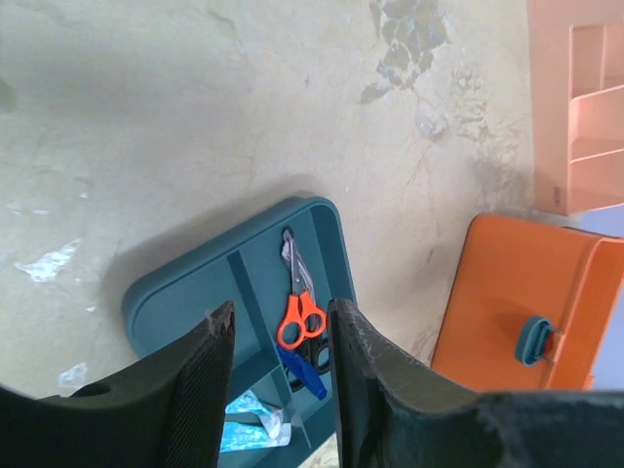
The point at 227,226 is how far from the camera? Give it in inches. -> Approximately 10.8in.
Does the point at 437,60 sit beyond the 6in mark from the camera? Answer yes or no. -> yes
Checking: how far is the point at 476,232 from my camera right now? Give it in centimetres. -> 46.4cm.
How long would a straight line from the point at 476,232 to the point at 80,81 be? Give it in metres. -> I'd say 0.401m.
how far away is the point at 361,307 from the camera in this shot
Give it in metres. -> The depth is 0.386m.
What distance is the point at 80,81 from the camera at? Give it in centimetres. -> Around 20.1cm.
